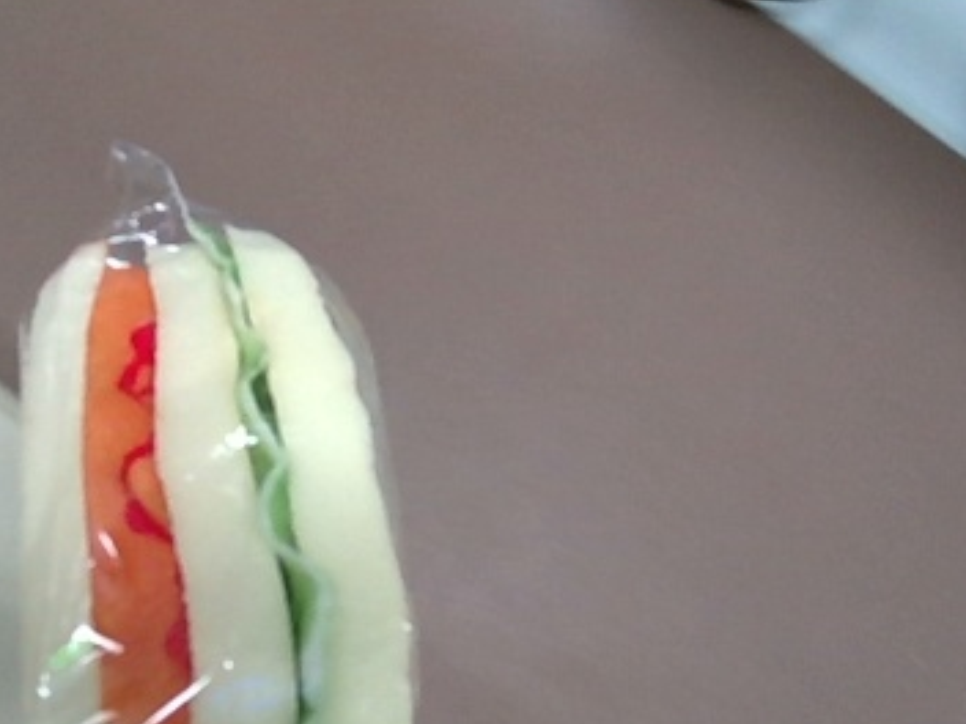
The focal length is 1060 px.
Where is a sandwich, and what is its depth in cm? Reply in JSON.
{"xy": [220, 626], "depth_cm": 13.1}
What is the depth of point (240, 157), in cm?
43.7
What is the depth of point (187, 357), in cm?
15.2
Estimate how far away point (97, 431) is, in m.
0.145
